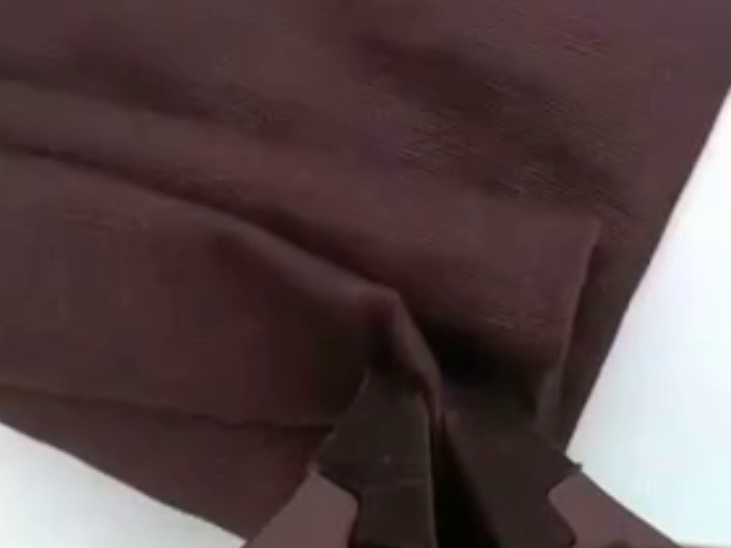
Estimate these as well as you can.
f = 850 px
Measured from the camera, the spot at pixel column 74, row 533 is 12 cm away.
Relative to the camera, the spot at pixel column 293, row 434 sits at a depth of 11 cm.
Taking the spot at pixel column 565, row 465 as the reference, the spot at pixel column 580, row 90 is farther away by 4 cm.
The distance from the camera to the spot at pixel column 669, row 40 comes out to 12 cm.
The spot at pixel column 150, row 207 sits 11 cm from the camera.
